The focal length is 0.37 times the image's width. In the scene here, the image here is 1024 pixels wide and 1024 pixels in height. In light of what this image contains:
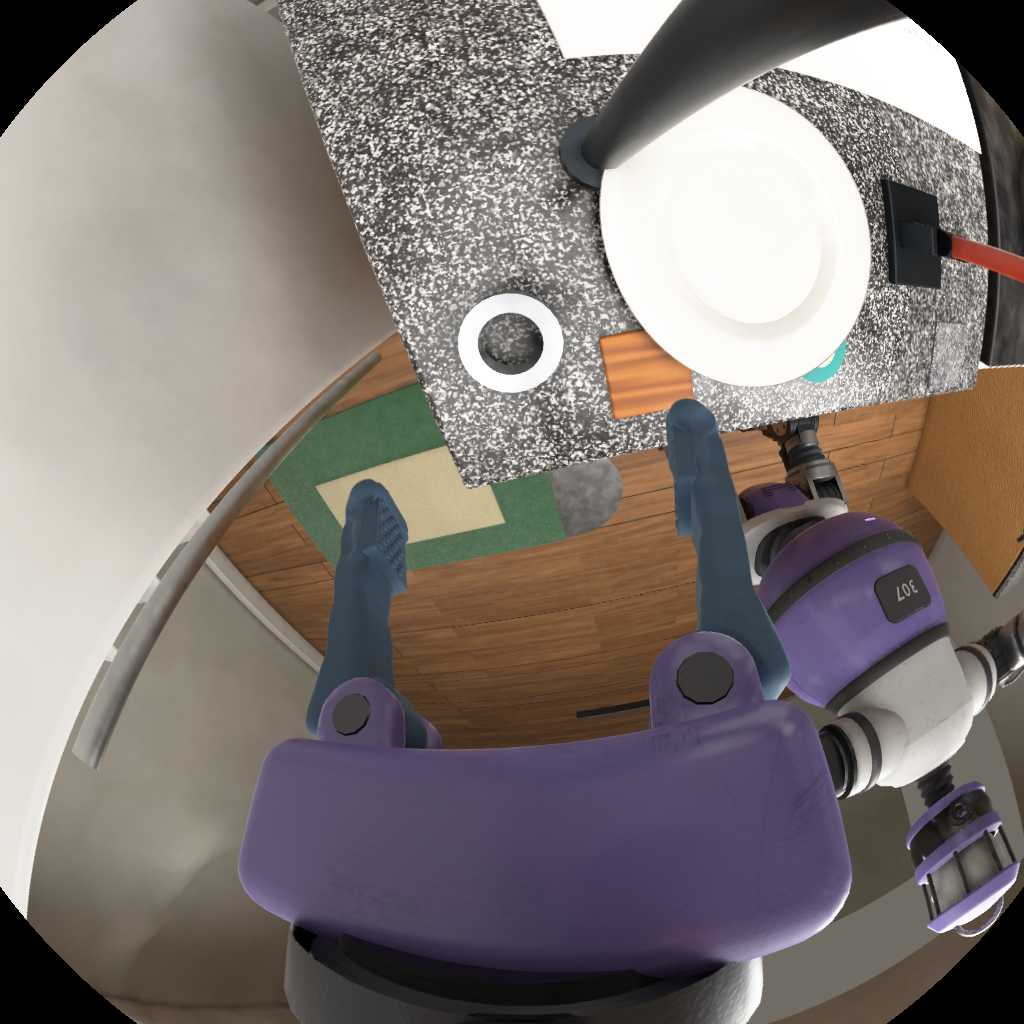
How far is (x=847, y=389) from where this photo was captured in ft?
0.91

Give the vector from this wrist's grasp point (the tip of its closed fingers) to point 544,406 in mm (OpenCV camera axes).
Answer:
(23, -74, 180)

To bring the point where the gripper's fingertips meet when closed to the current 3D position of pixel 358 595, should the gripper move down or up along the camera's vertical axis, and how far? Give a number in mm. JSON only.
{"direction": "down", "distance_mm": 37}

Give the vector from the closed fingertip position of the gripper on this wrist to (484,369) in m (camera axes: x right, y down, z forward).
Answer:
(-0.025, -0.090, 0.135)

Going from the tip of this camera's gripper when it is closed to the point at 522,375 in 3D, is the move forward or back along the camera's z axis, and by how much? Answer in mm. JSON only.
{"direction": "forward", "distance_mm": 137}

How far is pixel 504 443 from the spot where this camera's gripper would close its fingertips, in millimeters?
209

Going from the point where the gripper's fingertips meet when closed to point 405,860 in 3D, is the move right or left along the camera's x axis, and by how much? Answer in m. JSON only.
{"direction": "left", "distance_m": 0.017}

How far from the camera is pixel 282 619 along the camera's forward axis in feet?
6.93

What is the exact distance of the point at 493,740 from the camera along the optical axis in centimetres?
338.6

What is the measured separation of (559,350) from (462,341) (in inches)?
2.77

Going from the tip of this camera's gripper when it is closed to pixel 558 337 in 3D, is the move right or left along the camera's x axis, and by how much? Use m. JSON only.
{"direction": "right", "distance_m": 0.029}

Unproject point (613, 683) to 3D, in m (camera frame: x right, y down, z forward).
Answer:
(0.734, 1.241, 2.513)

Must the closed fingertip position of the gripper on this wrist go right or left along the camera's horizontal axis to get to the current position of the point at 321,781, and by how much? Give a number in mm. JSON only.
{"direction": "left", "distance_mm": 32}

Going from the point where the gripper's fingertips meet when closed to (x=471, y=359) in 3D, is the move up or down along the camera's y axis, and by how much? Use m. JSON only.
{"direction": "up", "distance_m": 0.097}

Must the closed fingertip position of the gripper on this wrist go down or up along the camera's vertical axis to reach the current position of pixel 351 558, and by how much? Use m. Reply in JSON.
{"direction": "down", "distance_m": 0.029}

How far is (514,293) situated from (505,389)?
7.4cm

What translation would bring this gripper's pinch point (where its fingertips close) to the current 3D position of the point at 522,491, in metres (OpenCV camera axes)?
(0.035, -0.063, 1.321)

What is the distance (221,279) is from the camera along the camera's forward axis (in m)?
0.33

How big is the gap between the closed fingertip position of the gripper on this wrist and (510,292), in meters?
0.17

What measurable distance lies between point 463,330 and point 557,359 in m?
0.07
